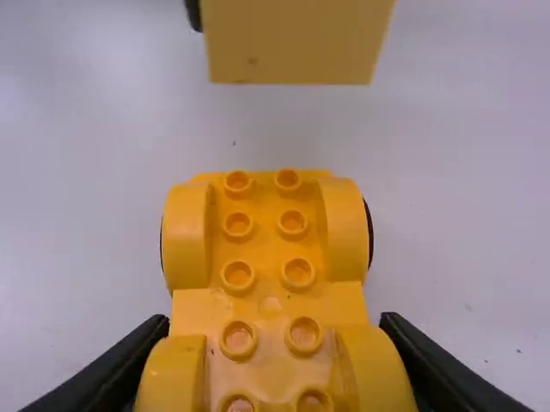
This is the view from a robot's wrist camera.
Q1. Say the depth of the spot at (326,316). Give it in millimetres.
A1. Approx. 85 millimetres.

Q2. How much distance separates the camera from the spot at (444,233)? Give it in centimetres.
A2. Approx. 12.8 centimetres.

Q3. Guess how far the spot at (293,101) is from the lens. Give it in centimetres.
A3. Approx. 17.2 centimetres.

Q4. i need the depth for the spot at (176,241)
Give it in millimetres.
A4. Approx. 85 millimetres.

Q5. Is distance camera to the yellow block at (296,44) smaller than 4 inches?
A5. Yes.

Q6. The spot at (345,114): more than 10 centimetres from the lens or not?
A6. Yes.

